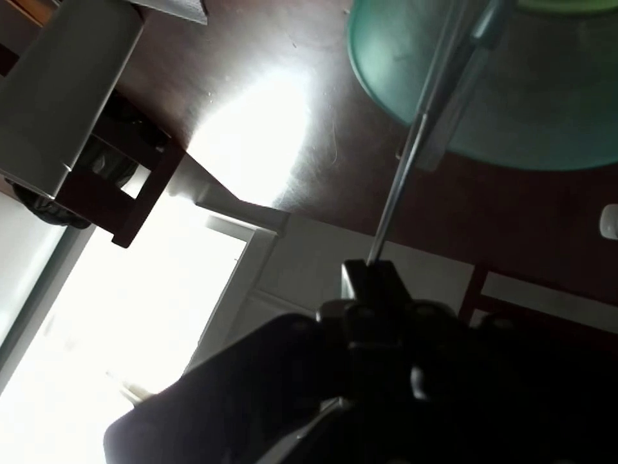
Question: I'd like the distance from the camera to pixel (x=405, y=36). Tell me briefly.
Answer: 162 millimeters or so.

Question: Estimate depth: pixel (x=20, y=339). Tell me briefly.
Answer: About 1831 millimeters.

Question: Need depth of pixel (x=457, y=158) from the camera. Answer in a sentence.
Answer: It's roughly 486 millimeters from the lens.

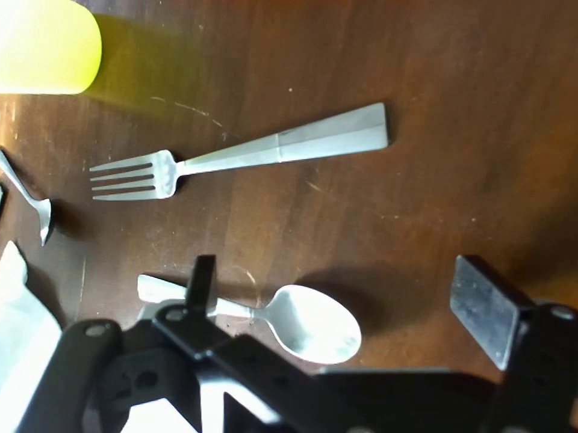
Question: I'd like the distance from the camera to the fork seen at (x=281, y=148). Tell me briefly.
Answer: 213 millimeters or so.

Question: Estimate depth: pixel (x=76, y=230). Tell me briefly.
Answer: About 320 millimeters.

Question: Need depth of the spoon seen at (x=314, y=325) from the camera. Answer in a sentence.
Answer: It's roughly 207 millimeters from the lens.

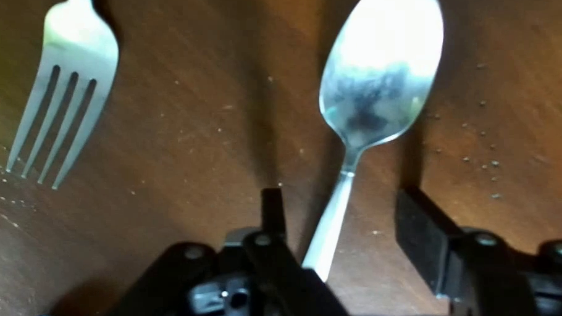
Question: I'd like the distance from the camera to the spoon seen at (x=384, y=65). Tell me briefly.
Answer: 148 millimeters or so.

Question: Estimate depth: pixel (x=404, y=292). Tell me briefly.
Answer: About 187 millimeters.

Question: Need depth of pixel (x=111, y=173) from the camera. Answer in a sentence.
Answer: It's roughly 179 millimeters from the lens.

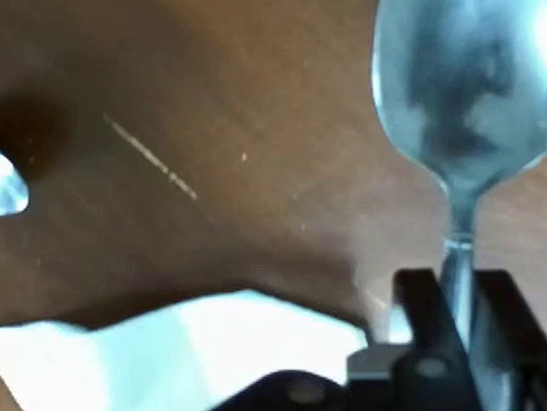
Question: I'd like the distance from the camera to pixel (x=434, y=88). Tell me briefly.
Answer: 153 millimeters or so.

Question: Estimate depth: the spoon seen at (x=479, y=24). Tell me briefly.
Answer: About 147 millimeters.

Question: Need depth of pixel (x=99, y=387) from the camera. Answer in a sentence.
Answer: It's roughly 332 millimeters from the lens.

